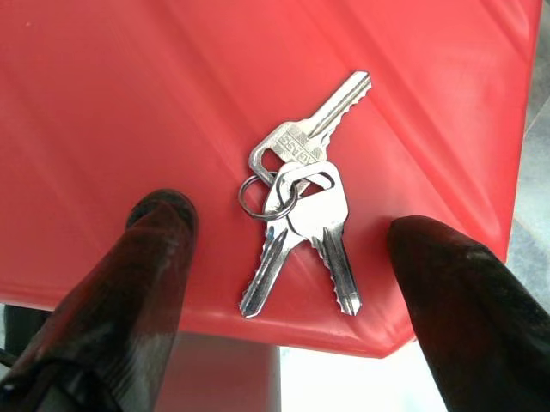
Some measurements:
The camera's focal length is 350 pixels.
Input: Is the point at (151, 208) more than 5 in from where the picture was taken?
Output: Nope.
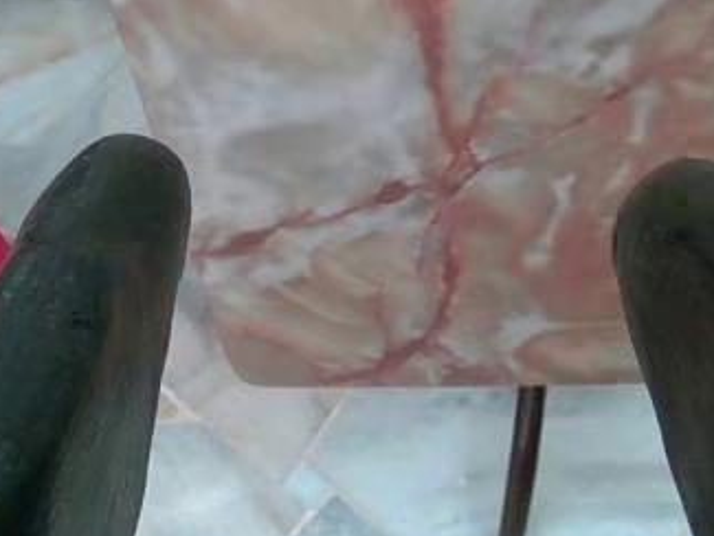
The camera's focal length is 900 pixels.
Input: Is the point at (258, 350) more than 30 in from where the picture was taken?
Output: Nope.
